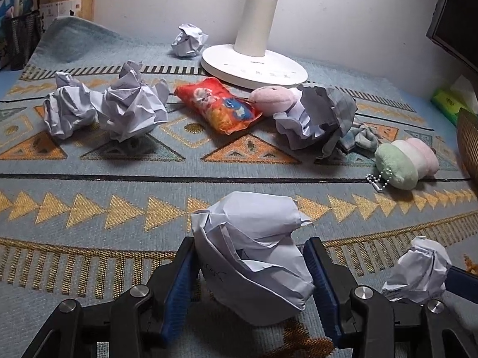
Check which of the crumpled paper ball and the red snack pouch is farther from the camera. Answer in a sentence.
Looking at the crumpled paper ball and the red snack pouch, the one further back is the red snack pouch.
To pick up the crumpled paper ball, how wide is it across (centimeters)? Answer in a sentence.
The crumpled paper ball has a width of 4.1 centimeters.
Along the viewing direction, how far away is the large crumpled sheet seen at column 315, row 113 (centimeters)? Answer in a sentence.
The scene depth at the large crumpled sheet is 19.0 centimeters.
